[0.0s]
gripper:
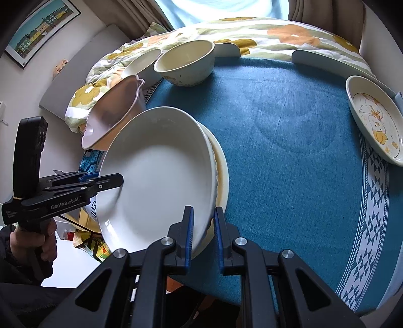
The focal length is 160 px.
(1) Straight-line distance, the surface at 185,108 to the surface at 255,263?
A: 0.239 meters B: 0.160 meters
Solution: A
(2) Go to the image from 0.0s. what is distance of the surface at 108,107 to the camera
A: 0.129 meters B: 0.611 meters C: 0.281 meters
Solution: C
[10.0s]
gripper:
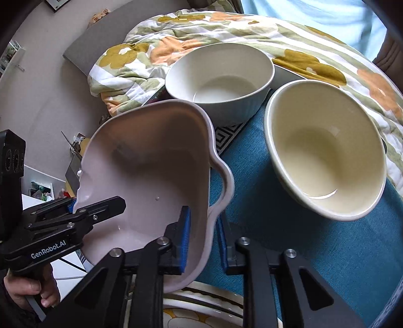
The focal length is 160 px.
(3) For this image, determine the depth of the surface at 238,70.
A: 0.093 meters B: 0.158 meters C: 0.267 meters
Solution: B
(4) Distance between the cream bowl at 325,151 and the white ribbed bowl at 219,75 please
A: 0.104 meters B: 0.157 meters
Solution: B
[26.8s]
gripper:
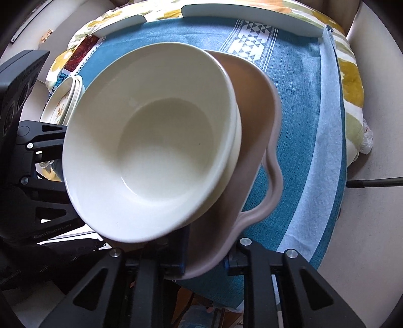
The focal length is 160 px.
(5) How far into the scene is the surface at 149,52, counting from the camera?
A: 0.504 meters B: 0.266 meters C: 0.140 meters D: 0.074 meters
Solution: D
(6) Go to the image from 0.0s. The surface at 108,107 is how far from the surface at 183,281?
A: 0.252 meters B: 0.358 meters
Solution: B
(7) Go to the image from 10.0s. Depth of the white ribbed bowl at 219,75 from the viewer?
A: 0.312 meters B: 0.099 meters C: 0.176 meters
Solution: C
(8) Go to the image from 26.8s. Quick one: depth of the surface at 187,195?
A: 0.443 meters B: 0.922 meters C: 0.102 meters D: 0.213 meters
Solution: C
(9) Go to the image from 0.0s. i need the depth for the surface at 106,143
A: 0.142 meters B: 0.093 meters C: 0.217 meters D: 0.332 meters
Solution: C
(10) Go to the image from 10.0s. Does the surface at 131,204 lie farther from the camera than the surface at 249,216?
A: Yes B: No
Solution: A
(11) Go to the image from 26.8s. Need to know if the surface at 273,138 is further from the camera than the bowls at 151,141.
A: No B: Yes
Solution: A
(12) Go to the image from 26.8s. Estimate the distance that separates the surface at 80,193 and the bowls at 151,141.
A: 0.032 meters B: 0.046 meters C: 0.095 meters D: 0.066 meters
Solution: D
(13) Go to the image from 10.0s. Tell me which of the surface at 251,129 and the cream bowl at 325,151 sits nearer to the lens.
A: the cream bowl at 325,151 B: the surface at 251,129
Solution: A
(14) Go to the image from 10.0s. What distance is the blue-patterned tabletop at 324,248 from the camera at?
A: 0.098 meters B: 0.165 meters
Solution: A
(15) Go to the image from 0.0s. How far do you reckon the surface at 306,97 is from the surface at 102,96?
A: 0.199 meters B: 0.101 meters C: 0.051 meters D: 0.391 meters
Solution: D
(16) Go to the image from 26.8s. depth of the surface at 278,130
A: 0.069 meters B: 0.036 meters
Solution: A
